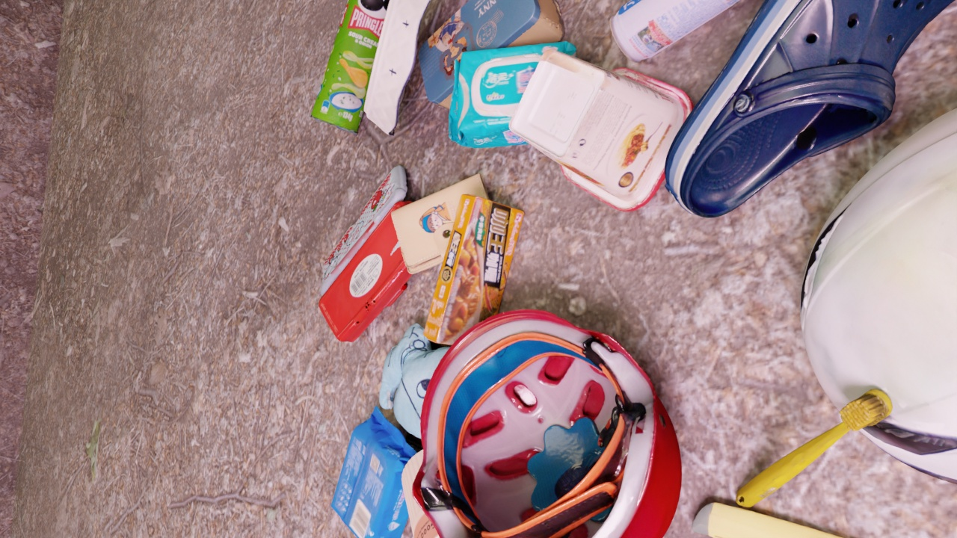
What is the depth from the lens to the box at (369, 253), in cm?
87.4
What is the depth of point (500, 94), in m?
0.673
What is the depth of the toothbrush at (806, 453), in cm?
44.0
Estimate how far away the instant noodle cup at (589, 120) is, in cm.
59.9
